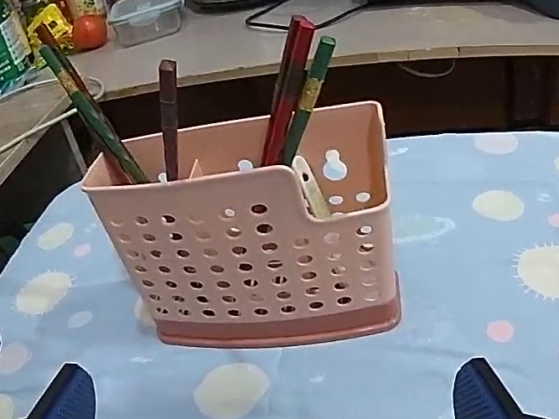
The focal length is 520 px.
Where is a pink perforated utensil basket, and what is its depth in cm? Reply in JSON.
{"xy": [227, 258], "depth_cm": 32.4}
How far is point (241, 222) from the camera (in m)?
0.303
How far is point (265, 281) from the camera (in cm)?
33.4
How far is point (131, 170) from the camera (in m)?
0.348
